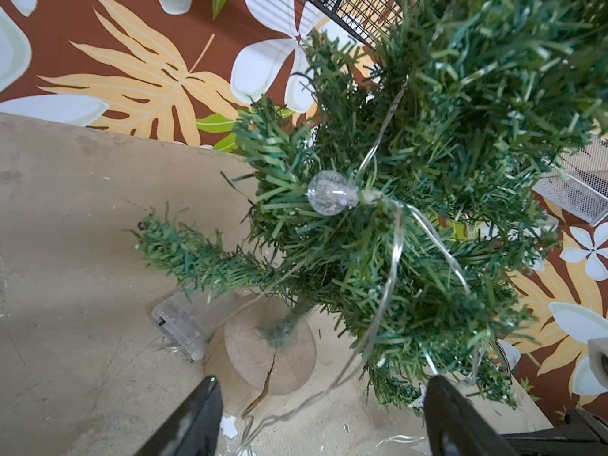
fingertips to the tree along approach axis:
2 inches
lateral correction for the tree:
right
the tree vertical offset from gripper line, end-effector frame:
4 inches up
